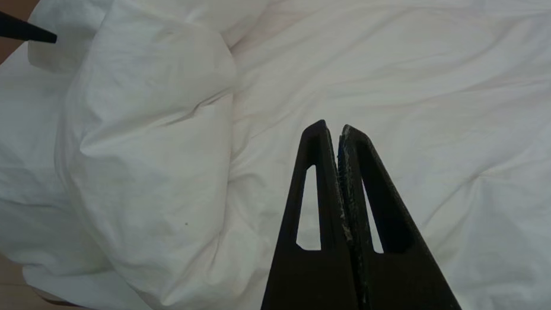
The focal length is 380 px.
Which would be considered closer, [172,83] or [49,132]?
[172,83]

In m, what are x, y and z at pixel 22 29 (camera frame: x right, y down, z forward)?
(-0.266, -0.133, 0.424)

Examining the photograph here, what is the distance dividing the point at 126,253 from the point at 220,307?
0.322 feet

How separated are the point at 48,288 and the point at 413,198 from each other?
609mm

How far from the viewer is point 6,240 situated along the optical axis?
0.635 metres

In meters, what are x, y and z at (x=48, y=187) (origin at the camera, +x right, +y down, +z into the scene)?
(-0.282, 0.040, 0.501)

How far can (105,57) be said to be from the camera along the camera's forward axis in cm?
31.3

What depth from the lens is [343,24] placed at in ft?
1.712

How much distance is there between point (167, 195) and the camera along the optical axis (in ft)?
1.120

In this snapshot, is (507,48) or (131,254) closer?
(131,254)

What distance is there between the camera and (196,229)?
0.347 meters

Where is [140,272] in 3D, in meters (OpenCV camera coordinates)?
(-0.118, 0.103, 0.346)

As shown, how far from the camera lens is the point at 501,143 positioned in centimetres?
39.1

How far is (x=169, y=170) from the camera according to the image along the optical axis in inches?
13.36

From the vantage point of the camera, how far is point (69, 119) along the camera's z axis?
31.8 centimetres

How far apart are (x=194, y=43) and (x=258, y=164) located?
134 millimetres

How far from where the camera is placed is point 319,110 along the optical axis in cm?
43.7

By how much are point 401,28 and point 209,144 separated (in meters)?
0.319

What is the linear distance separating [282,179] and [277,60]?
0.177m

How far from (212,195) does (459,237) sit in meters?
0.255

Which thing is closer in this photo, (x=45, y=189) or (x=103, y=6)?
(x=103, y=6)
